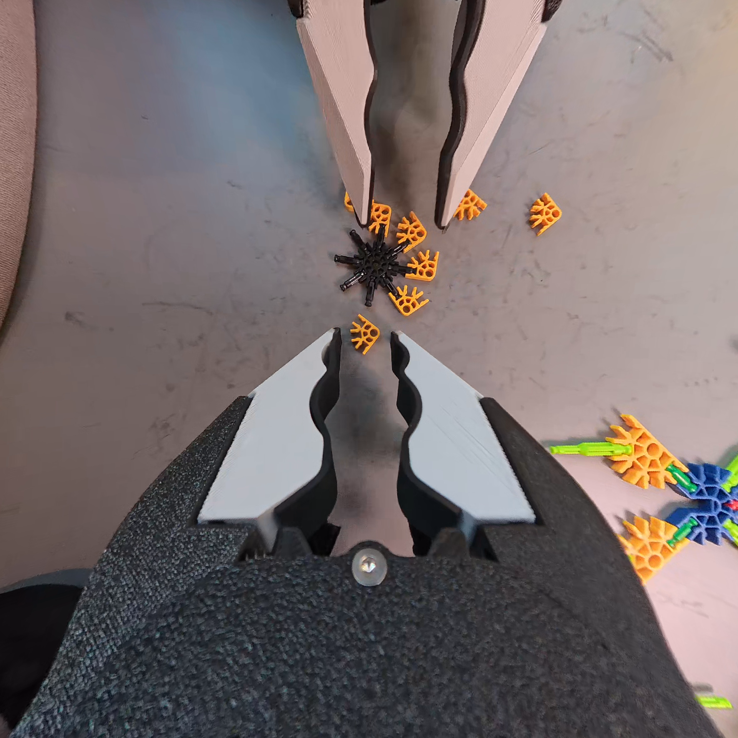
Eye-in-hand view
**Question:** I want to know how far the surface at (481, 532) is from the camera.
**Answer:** Roughly 2.4 inches.

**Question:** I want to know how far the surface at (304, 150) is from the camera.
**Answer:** Roughly 6.2 inches.

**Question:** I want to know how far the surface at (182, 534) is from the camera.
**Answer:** Roughly 2.4 inches.

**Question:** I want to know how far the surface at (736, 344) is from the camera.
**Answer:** Roughly 6.1 inches.

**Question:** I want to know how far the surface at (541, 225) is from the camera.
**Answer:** Roughly 6.1 inches.

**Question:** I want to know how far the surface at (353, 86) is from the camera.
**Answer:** Roughly 4.1 inches.

